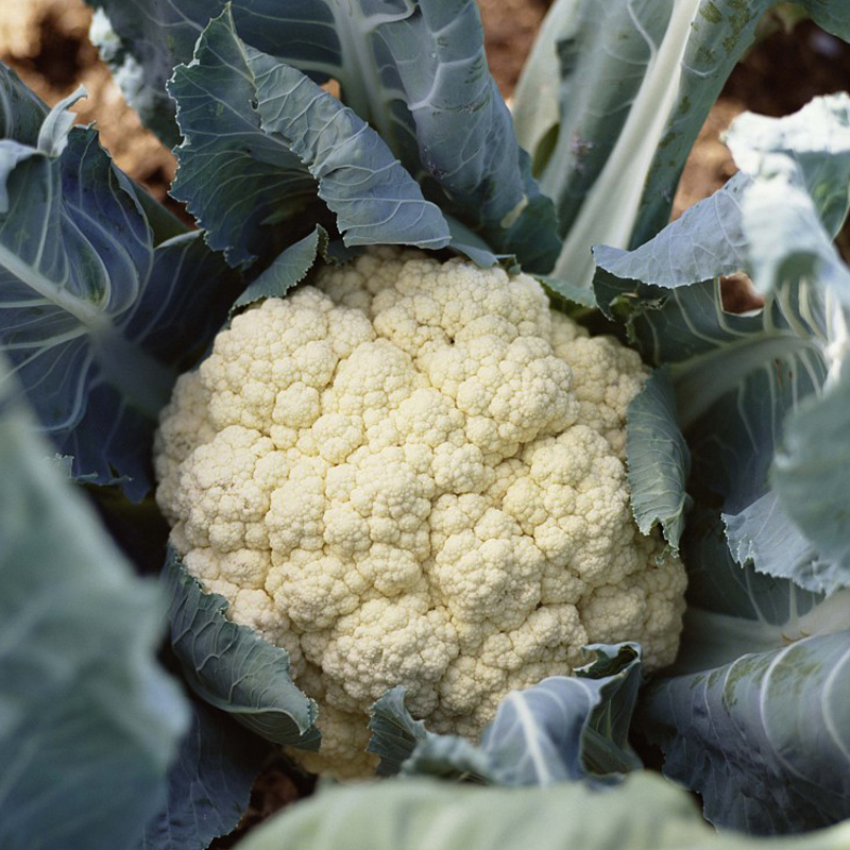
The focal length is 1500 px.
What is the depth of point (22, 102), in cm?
48.3
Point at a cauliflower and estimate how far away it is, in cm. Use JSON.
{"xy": [414, 491], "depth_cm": 48.6}
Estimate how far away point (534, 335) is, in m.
0.514
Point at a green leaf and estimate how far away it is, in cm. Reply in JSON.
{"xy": [284, 154], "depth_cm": 49.5}
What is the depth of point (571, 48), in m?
0.570
